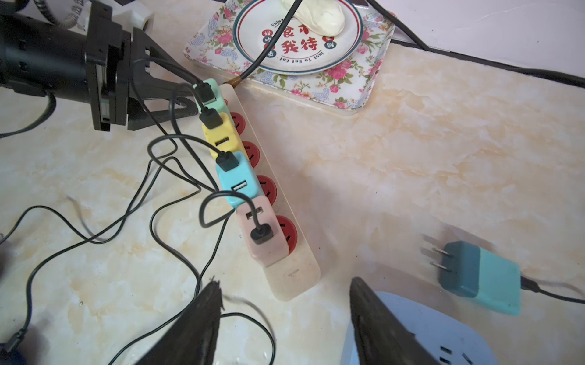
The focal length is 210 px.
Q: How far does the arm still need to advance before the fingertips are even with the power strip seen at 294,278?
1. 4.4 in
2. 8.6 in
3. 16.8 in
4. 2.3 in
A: 4. 2.3 in
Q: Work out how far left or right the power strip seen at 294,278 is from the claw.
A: right by 0.3 in
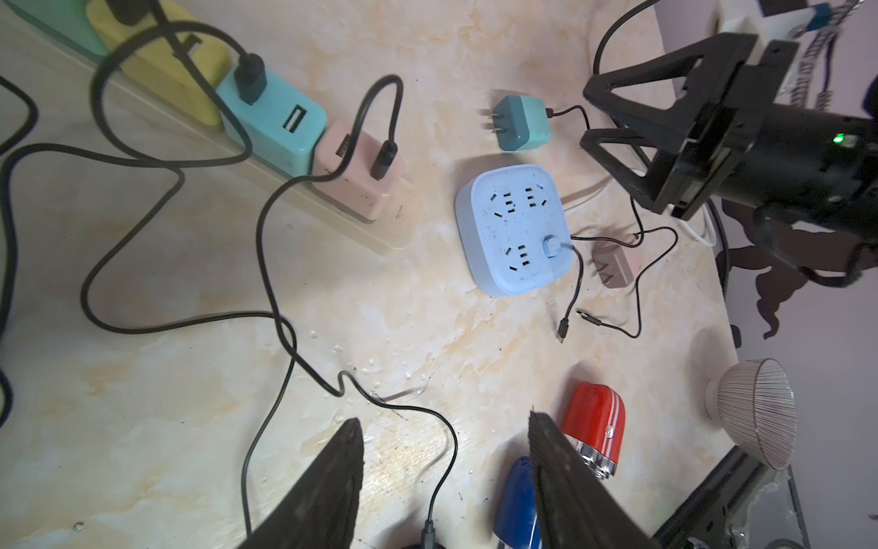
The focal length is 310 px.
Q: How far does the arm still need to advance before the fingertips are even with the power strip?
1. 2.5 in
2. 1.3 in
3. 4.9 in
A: 3. 4.9 in
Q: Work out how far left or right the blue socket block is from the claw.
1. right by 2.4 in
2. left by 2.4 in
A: 1. right by 2.4 in
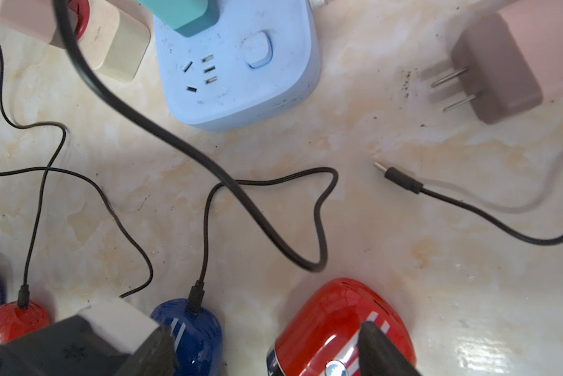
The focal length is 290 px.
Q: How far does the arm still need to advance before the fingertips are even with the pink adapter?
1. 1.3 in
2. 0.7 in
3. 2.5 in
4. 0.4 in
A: 3. 2.5 in
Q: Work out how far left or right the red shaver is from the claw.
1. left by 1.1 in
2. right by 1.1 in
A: 2. right by 1.1 in
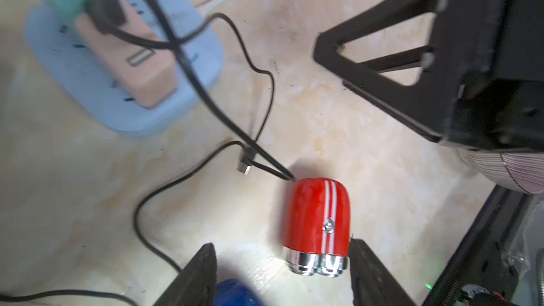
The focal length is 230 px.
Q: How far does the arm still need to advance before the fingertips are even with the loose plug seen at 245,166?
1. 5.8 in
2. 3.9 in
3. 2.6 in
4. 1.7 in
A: 2. 3.9 in
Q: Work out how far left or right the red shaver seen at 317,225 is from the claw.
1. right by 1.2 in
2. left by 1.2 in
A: 1. right by 1.2 in
